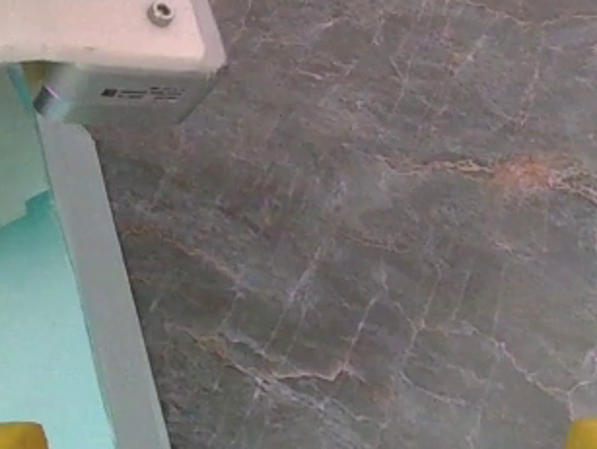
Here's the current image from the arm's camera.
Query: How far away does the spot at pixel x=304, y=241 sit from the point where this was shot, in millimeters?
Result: 222mm or so.
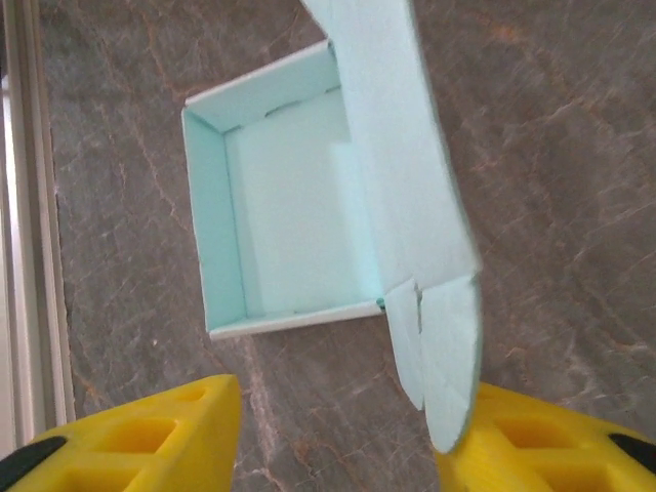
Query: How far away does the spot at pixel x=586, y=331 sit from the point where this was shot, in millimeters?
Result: 211mm or so.
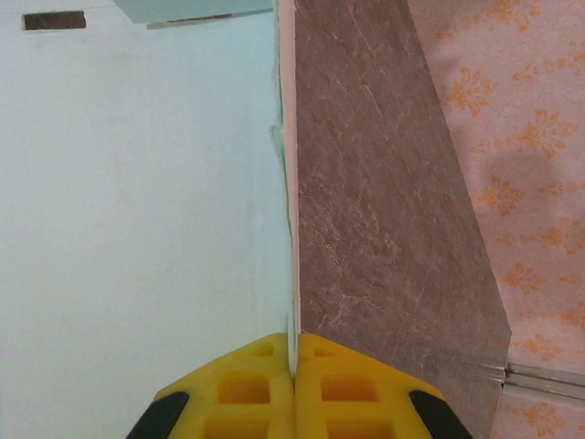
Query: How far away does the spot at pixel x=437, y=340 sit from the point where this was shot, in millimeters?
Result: 375mm or so.
